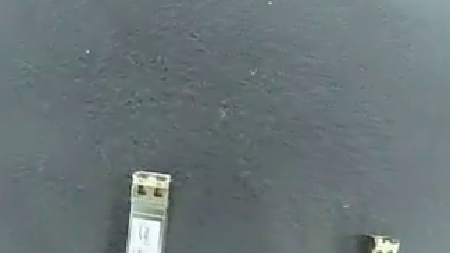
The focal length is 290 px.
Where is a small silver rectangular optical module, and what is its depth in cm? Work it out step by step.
Position in the image: (149, 192)
Edges: (128, 239), (164, 242)
Span in pixels = √((164 − 128)² + (242 − 239)²) = 36 px
Actual span ≈ 1.4 cm
Distance from the camera = focal length × actual span / span in pixels = 290 × 1.4 / 36 = 11.3 cm
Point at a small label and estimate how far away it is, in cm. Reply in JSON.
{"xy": [143, 250], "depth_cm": 10.6}
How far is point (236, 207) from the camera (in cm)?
11.1
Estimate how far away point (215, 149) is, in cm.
11.2
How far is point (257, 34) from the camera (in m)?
0.111
